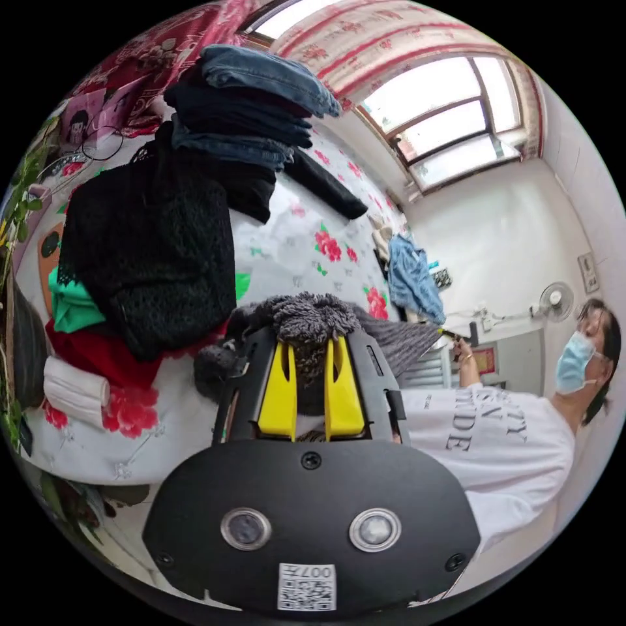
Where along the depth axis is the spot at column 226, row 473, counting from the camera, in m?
0.039 m.

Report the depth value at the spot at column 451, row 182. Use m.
1.234 m.

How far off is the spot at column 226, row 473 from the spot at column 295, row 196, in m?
0.708 m.

